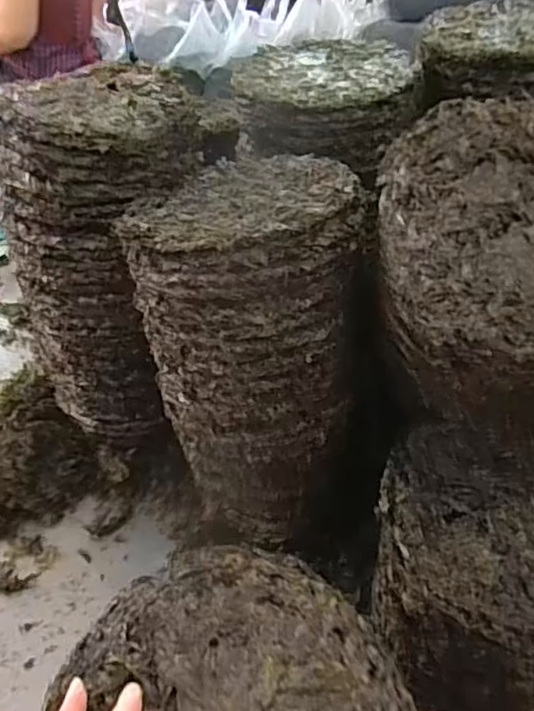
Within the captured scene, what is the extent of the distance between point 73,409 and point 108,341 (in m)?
0.141

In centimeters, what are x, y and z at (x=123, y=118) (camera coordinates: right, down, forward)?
(-12.7, -21.0, 52.4)

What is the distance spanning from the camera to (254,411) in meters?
0.495

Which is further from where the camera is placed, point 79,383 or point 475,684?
point 79,383

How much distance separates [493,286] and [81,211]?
357 millimetres

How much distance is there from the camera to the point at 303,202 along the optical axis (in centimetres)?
44.4

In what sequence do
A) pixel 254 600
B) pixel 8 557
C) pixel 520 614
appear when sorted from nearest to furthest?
1. pixel 254 600
2. pixel 520 614
3. pixel 8 557

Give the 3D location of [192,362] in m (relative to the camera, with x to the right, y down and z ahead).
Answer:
(-0.062, 0.006, 0.484)

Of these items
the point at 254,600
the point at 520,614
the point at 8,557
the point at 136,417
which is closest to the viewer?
the point at 254,600

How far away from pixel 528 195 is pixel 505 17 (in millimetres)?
444

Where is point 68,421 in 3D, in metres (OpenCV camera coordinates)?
(-0.258, 0.086, 0.755)

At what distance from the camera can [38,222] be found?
0.551 meters

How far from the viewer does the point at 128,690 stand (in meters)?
0.317

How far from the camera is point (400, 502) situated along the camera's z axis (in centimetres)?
45.5

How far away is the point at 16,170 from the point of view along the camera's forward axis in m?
0.530

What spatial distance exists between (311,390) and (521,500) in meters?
0.184

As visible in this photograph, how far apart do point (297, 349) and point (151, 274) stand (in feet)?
0.418

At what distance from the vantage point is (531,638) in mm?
377

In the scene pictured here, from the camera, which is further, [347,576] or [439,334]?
[347,576]

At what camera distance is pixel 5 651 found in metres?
0.534

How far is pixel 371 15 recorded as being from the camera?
2.576 meters

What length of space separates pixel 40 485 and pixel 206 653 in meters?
0.392

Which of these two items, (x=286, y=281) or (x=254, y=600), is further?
(x=286, y=281)
